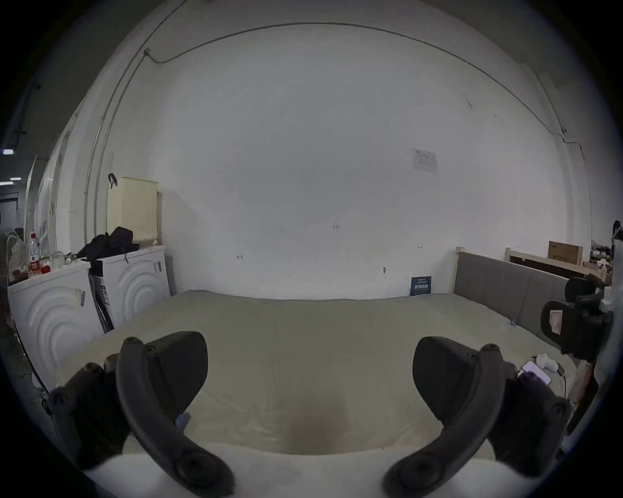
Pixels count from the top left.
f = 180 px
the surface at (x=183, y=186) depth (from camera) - 112.3 centimetres
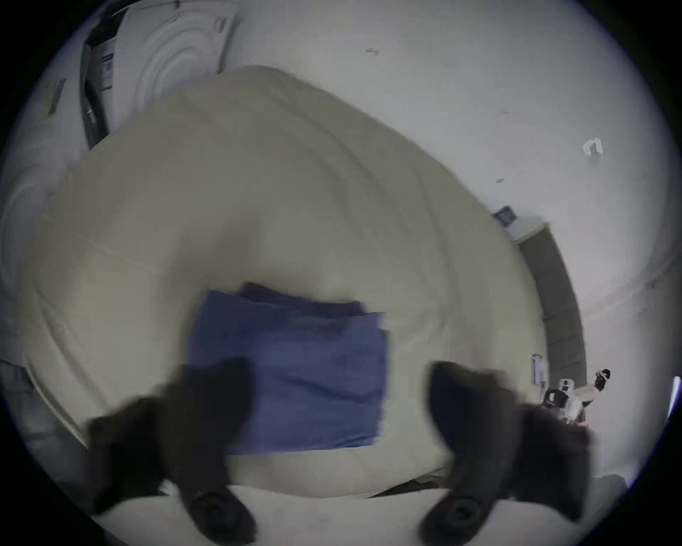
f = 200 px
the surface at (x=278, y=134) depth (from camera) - 35.0 centimetres
